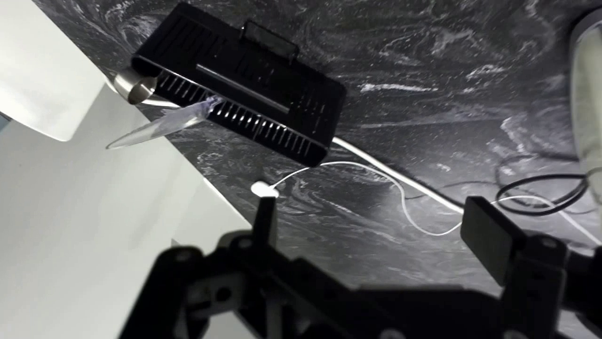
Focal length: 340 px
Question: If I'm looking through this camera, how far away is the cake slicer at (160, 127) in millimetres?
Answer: 393

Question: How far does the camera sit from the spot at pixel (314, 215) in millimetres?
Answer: 851

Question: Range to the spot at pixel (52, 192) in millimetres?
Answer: 1073

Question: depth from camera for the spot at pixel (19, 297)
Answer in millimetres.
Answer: 821

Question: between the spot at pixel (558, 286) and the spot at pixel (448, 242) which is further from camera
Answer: spot at pixel (448, 242)

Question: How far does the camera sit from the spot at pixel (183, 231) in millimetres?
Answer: 798

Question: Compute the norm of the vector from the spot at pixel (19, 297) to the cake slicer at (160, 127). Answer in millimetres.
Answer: 754

